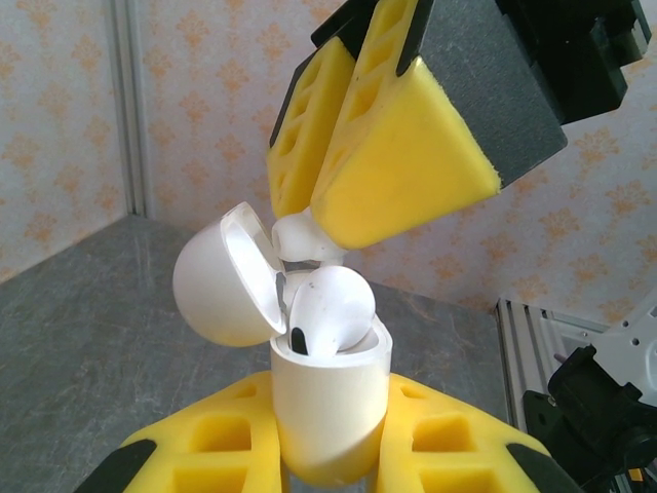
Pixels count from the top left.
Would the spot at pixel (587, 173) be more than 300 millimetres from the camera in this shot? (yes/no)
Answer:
Yes
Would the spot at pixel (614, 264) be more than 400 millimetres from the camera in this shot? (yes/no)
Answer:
Yes
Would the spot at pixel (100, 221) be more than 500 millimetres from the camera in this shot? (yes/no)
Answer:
Yes
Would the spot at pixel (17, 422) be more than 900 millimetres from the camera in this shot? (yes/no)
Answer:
No
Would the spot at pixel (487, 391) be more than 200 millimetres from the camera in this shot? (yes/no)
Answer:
Yes
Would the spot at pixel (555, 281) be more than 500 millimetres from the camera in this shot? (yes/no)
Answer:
Yes
